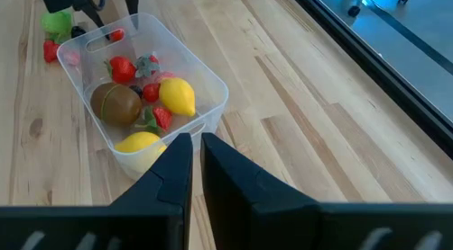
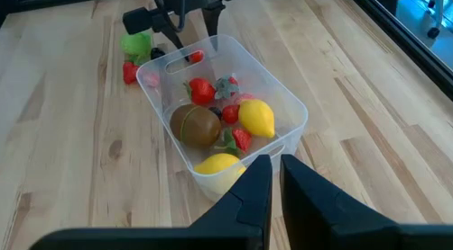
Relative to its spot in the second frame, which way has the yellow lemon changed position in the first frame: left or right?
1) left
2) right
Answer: 1) left
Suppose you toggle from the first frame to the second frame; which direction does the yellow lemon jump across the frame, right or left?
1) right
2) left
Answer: 1) right
